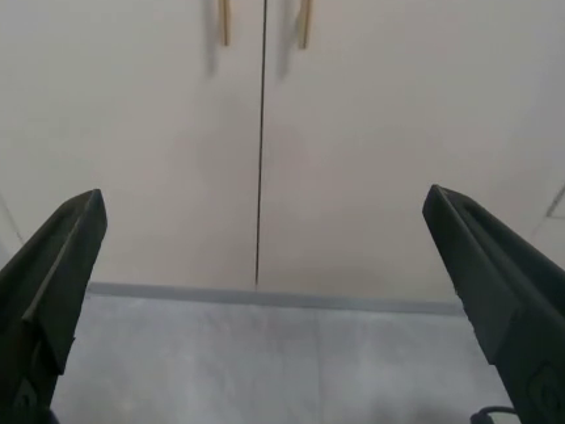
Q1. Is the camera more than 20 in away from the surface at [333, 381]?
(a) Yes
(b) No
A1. a

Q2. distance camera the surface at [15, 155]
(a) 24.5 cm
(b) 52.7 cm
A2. b

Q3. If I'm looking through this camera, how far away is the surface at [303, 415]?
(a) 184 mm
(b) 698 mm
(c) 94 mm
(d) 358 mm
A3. b

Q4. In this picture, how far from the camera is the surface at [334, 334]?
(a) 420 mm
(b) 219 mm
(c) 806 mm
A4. c

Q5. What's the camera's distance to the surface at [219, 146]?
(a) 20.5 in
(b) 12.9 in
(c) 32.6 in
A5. a

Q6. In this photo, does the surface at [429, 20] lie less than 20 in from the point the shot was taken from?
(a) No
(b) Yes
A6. b

